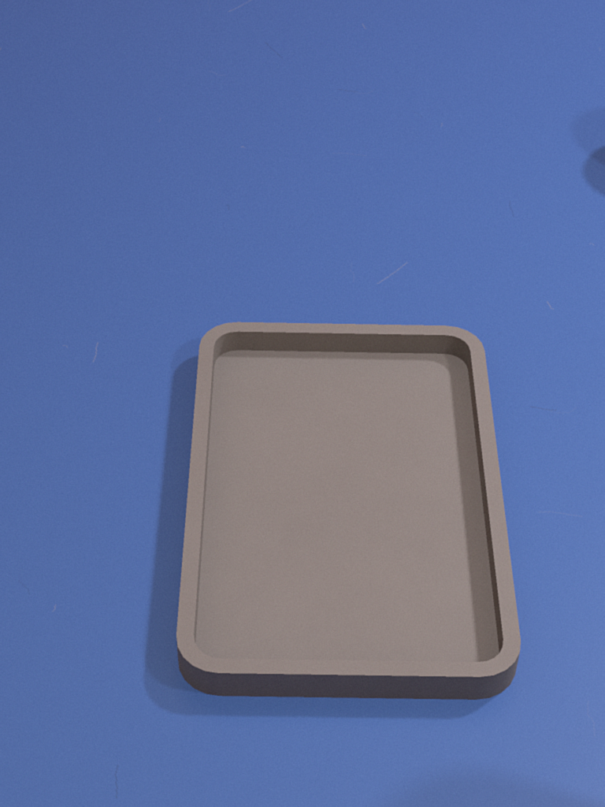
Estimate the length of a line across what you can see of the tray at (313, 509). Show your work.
Physical span: about 12.6 cm
Edges: (187, 508), (504, 513)
Span in pixels = sqrt((504 - 187)^2 + (513 - 508)^2) = 317 px
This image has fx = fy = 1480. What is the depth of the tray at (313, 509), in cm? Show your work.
Depth = focal length * physical span / span in pixels = 1480 * 12.6 / 317 = 58.8 cm
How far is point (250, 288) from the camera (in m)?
0.704
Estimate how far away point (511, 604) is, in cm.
55.4
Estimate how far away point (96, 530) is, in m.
0.594
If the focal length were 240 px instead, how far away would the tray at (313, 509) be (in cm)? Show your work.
Depth = focal length * physical span / span in pixels = 240 * 12.6 / 317 = 9.5 cm
